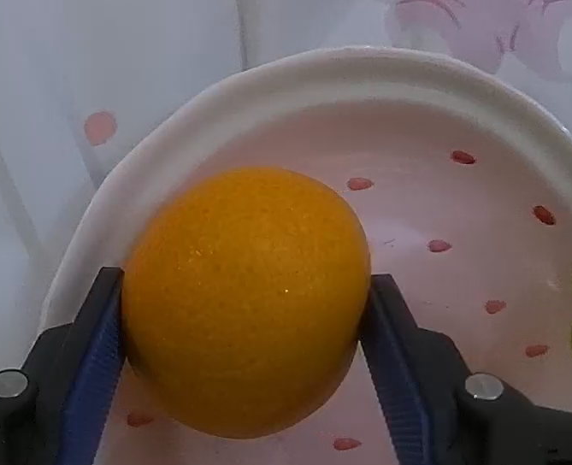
Which sits in front relative to the camera, the point at column 462, row 179 or the point at column 203, row 313? point at column 203, row 313
As seen in the photo, which lies farther from the camera: the point at column 41, row 410 or the point at column 43, row 155? point at column 43, row 155
which one is more distant the point at column 141, row 125 or the point at column 209, row 360 point at column 141, row 125
What's the depth to the point at column 313, row 407 in m? Just the number. 0.11
